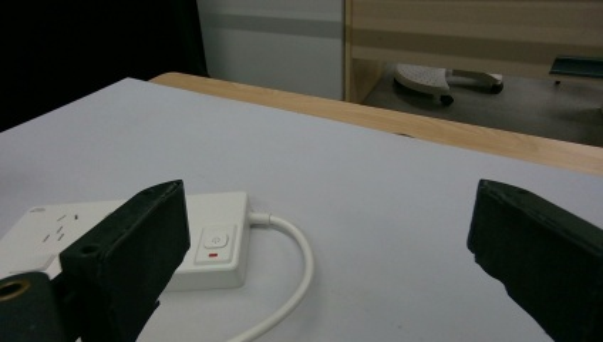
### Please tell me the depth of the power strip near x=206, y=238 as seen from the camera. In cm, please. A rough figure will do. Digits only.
25

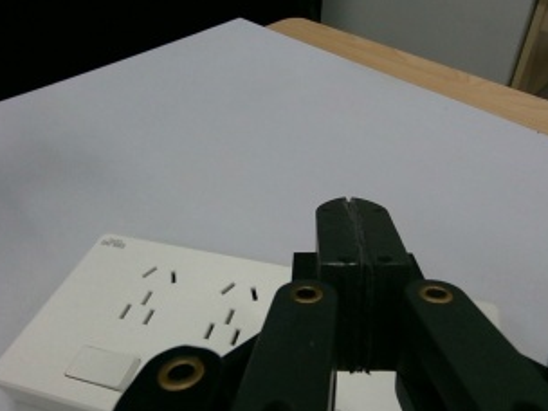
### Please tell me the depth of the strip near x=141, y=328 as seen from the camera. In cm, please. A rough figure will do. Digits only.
18

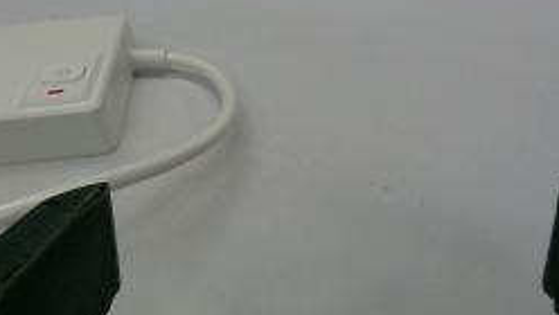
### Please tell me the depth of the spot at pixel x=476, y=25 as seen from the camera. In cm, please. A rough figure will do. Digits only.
28

